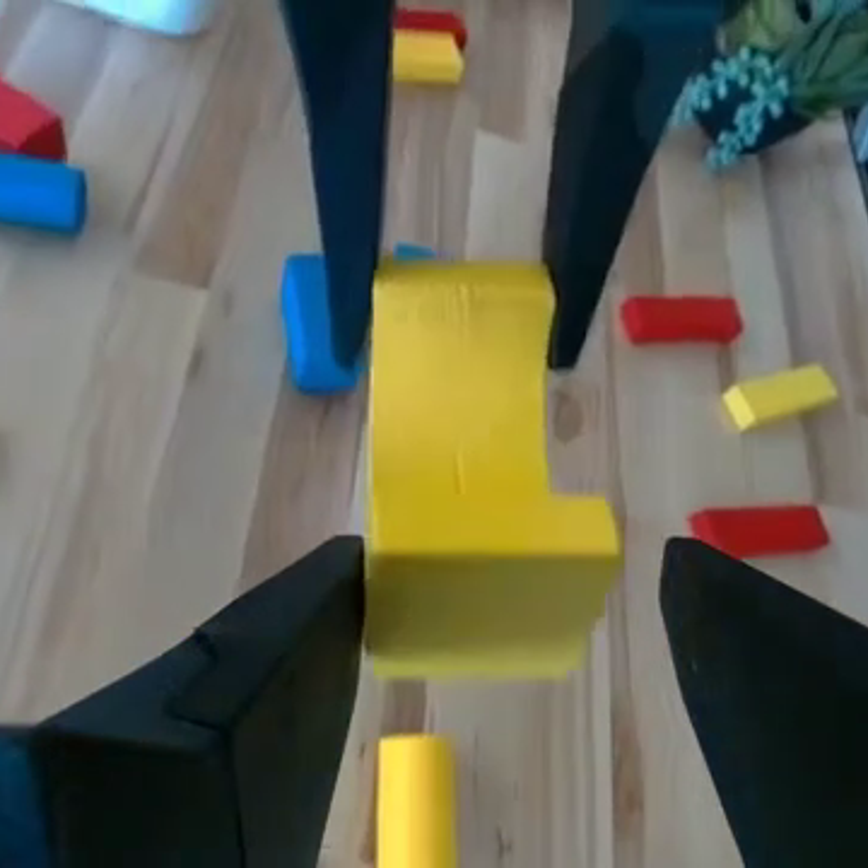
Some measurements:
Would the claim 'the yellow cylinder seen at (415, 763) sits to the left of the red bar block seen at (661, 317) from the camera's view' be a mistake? No.
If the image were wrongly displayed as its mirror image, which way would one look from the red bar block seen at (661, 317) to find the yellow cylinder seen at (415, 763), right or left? Right.
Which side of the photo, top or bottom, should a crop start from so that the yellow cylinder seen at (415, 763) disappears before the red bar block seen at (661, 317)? Bottom.
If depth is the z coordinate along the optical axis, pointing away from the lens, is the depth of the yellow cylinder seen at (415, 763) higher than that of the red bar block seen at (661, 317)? No.
